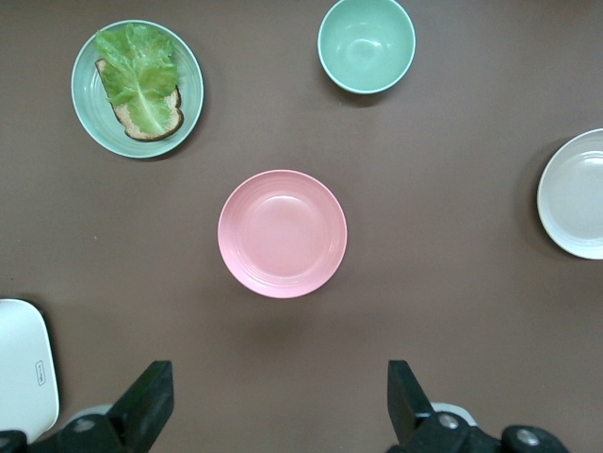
Teleop here, how wide is the round pale pink plate so I can set the jaws? Use cm. Answer in JSON. Answer: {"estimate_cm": 19.5}
How distant is the round pale pink plate @ (281, 226) from the pale green bowl @ (367, 41)? Use cm. Answer in JSON. Answer: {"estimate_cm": 30.5}
What's the camera depth reading for the pale green bowl @ (367, 41)? Use cm. Answer in JSON. Answer: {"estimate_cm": 53.6}
